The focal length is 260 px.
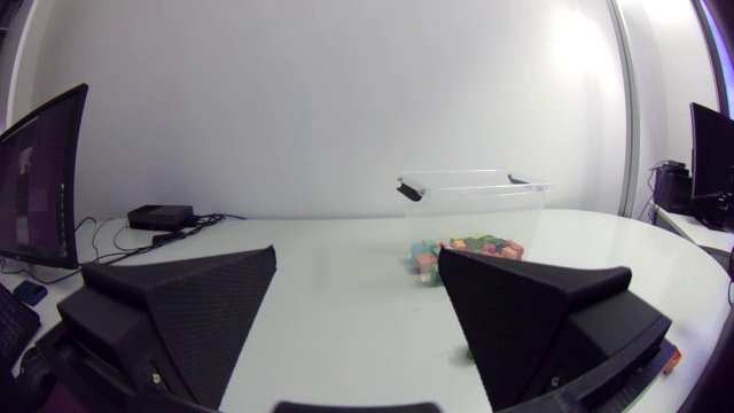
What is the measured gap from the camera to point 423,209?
39.5 cm

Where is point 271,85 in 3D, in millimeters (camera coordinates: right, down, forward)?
(-261, -312, 726)

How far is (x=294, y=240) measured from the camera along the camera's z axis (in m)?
0.638

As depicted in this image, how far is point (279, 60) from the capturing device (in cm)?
71.0

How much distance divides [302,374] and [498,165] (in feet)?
2.764

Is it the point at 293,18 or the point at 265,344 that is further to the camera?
the point at 293,18

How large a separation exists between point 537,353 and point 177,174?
1001mm

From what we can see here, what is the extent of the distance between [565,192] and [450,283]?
1.127 meters

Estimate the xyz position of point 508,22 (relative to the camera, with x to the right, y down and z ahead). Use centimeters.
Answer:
(56.3, -60.9, 69.6)

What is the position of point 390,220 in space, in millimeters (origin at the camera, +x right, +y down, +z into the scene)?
(104, 103, 784)

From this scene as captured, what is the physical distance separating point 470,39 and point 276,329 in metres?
0.943

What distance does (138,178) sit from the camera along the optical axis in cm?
76.2

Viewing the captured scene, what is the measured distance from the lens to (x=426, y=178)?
0.535m

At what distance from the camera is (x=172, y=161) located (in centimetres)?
75.8

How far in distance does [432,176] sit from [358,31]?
0.509 meters

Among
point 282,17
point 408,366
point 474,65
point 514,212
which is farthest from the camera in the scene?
point 474,65

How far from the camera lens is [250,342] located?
0.915 feet

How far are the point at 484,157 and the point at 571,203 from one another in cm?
54.1

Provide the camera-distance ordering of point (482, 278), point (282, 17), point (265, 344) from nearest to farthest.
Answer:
point (482, 278), point (265, 344), point (282, 17)

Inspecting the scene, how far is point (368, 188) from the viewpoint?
80.2 centimetres

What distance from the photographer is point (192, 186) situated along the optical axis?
2.561ft

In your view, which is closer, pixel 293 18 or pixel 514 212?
pixel 514 212

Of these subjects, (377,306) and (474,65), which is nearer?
(377,306)
